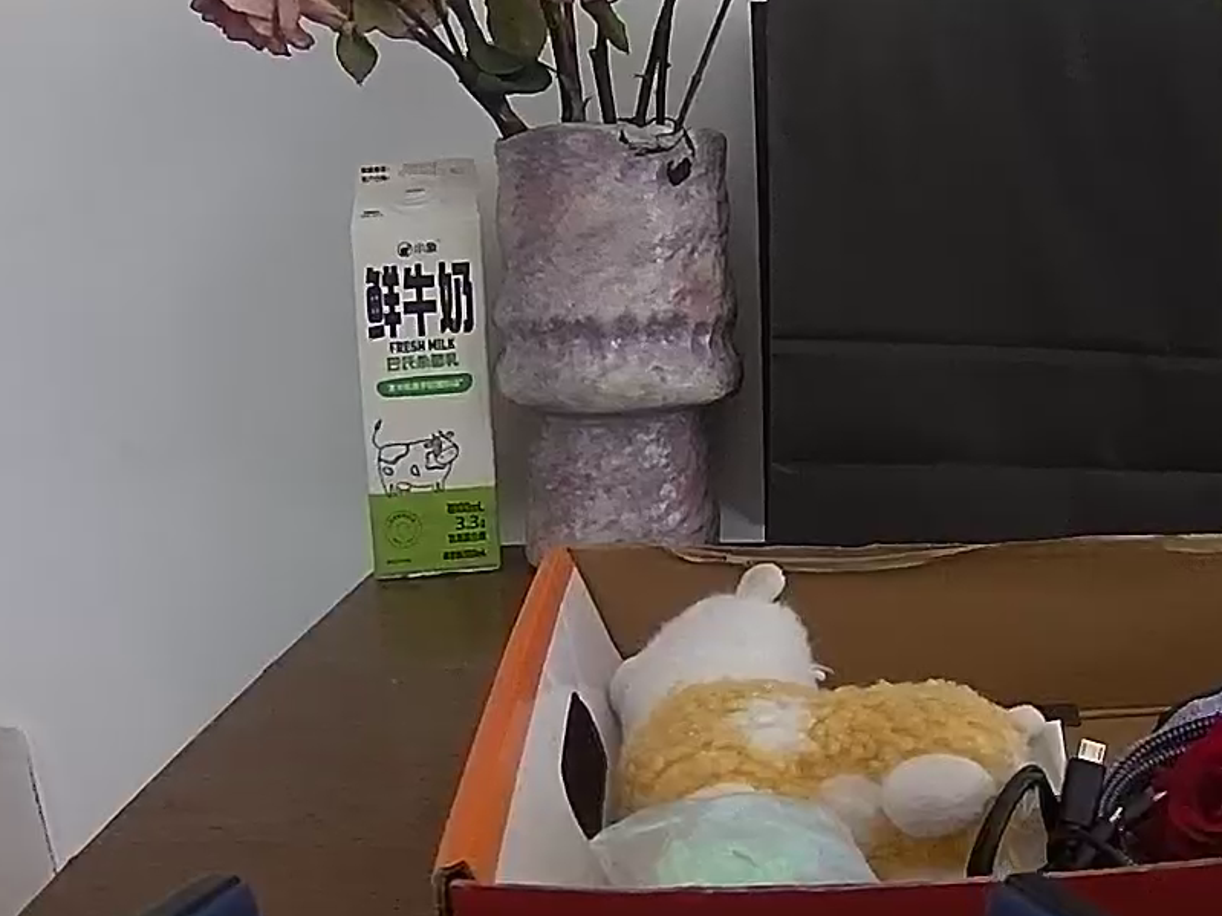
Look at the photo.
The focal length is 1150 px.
Toward the plush toy: does the black paper bag at pixel <994, 175> go closer to the camera or farther from the camera?
=> closer
camera-relative depth of the milk carton at pixel <416, 216> versus the plush toy: closer or farther?
=> farther
width of the milk carton at pixel <416, 216> more than 10 cm? Reply YES or NO.
=> NO
What horizontal direction, left or right, takes the black paper bag at pixel <994, 175> to the milk carton at pixel <416, 216> in this picture?
=> left
